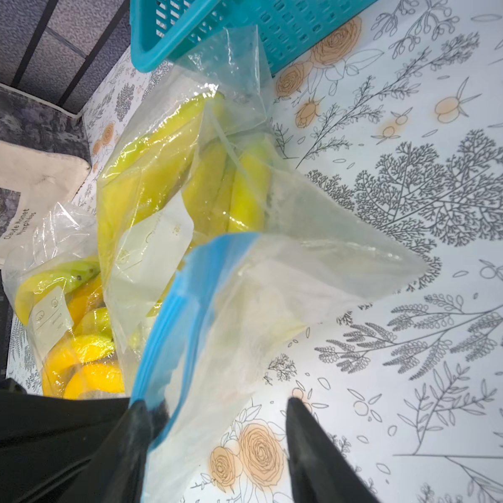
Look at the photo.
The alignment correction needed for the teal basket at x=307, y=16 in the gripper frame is 67 millimeters to the right and 140 millimeters up.
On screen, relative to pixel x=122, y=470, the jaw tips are higher.
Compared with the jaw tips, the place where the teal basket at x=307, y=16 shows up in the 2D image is higher.
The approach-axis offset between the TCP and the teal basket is 193 millimeters.
